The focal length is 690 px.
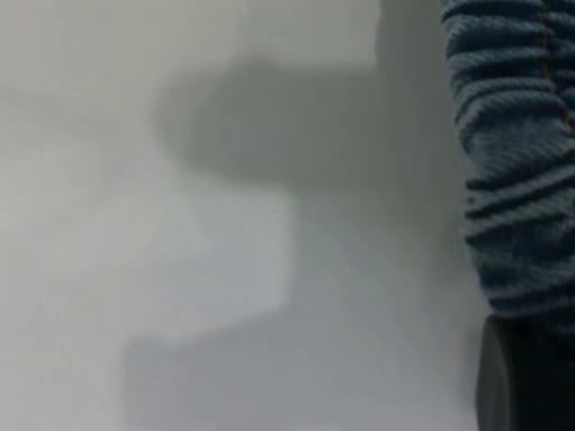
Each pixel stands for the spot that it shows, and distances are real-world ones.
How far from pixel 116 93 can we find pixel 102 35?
0.02 meters

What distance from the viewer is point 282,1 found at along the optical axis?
0.600 ft

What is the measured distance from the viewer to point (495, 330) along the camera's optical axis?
0.392ft

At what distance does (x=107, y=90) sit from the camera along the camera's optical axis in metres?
0.19

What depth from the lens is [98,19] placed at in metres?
0.18

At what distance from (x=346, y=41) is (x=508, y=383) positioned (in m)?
0.11

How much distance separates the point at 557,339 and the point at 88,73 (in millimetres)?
133

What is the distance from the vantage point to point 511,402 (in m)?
0.10

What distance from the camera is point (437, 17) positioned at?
0.18 meters

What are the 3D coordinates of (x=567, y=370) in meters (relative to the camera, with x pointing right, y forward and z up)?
(0.046, 0.113, -0.026)

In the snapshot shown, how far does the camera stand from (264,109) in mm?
185

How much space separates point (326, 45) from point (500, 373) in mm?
104

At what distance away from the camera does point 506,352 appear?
4.30 inches

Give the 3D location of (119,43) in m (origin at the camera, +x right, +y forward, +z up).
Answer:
(-0.044, 0.185, 0.046)

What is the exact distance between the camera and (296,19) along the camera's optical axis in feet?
0.60

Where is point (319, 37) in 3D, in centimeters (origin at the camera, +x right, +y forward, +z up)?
(0.8, 18.3, 4.7)
